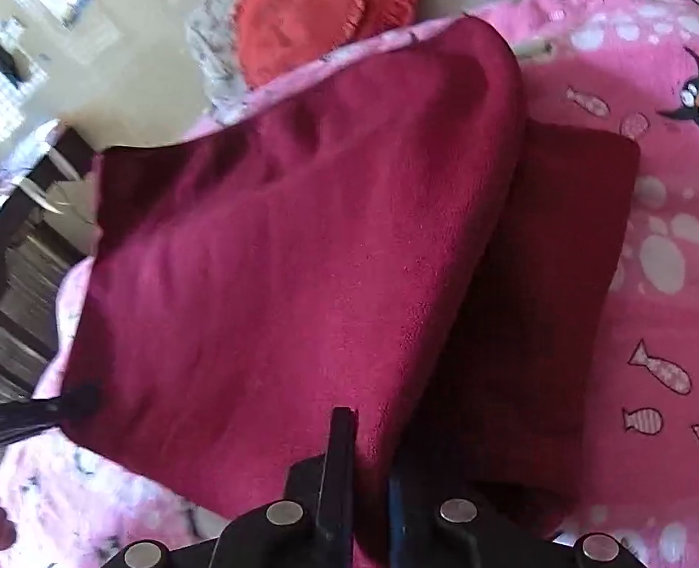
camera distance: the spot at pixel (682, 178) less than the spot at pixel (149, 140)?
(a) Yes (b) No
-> a
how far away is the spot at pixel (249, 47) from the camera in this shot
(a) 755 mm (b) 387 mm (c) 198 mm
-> a
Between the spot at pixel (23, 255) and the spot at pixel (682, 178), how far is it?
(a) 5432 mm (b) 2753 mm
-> b
